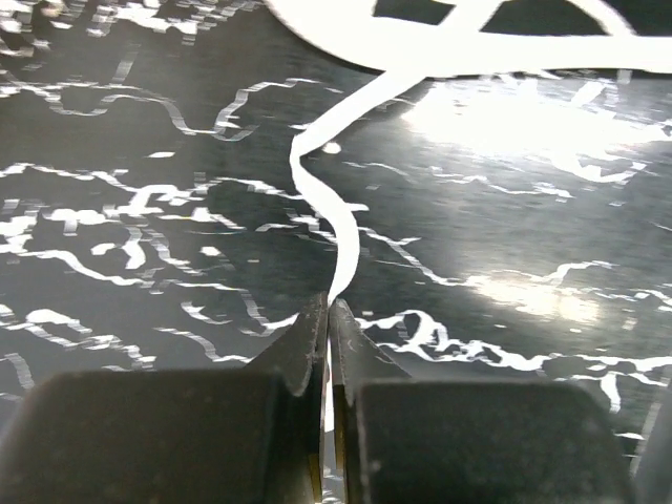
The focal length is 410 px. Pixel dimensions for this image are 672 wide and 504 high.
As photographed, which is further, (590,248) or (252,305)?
(252,305)

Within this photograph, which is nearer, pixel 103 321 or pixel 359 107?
pixel 359 107

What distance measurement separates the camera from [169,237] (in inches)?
9.31

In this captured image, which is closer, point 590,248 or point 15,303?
point 590,248

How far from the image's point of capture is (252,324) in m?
0.241

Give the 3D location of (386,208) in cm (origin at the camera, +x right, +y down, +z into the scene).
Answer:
(2.6, -2.5, 21.7)

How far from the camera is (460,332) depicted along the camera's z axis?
0.226 metres

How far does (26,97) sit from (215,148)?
115 millimetres

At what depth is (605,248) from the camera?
0.207 m

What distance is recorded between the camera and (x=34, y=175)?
239 millimetres

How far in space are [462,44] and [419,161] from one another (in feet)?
0.183

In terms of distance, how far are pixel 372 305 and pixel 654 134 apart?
0.528ft

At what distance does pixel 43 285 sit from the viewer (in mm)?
254

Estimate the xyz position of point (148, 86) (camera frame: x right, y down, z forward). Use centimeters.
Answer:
(-10.2, -9.2, 21.9)

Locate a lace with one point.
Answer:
[334, 225]

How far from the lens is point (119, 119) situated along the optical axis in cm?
22.5

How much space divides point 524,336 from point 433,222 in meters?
0.081

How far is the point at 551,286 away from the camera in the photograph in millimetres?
214
